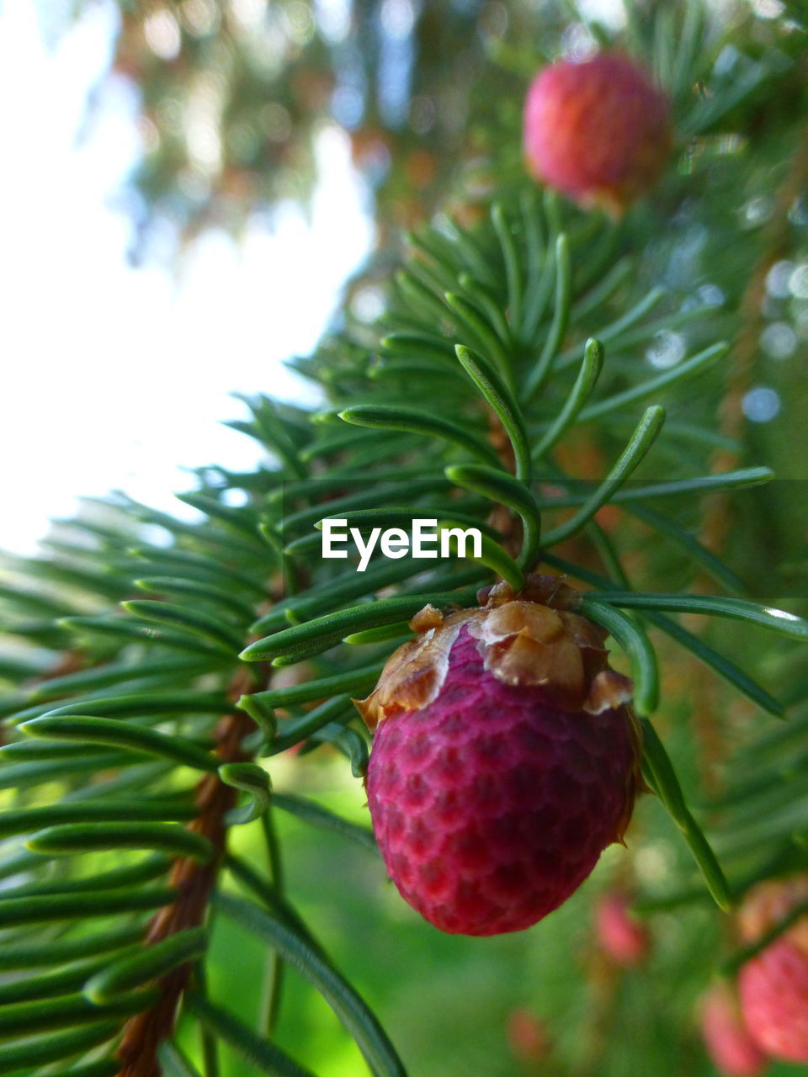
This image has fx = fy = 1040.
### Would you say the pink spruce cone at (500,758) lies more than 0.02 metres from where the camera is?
Yes

